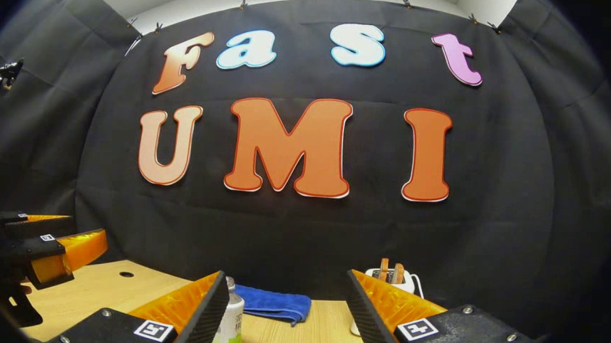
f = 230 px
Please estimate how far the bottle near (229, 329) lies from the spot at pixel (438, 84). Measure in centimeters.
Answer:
Looks like 88.7 centimeters.
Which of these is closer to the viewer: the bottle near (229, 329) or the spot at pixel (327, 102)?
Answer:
Pretty sure it's the bottle near (229, 329).
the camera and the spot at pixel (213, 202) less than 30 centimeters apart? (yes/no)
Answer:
No.
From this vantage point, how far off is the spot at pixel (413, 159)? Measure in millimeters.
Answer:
Roughly 569 millimeters from the viewpoint.
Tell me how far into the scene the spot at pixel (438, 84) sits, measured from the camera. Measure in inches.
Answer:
24.1 inches or so.
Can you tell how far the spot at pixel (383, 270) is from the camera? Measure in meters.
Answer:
The camera is 0.447 meters from the spot at pixel (383, 270).
